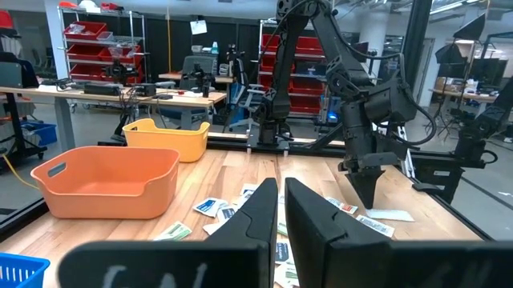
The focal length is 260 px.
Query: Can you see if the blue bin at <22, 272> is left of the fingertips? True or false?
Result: True
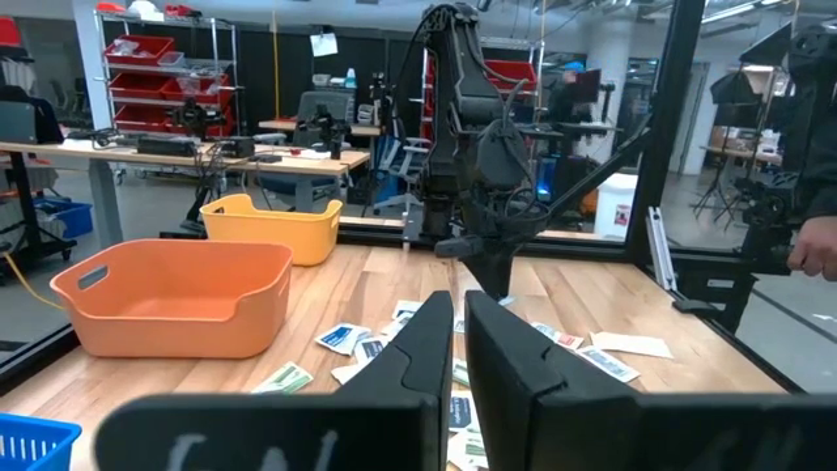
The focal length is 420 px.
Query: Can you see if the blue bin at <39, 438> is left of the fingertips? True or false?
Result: True
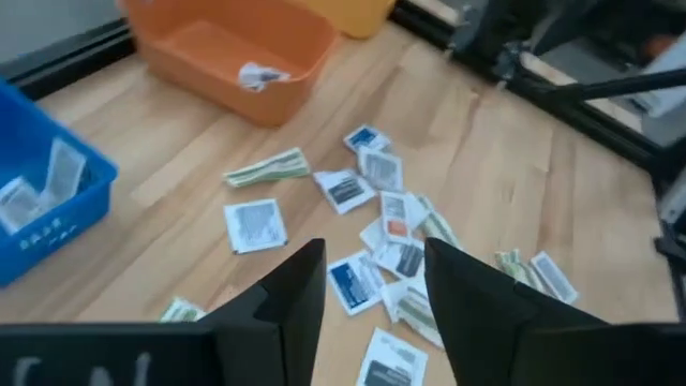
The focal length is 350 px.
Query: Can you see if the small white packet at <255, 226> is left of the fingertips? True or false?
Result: True
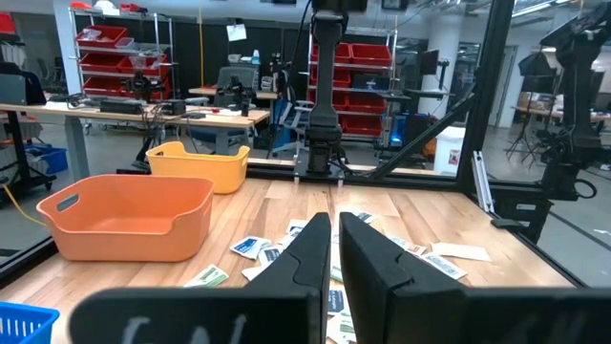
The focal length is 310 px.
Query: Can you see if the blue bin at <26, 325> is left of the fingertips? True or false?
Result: True
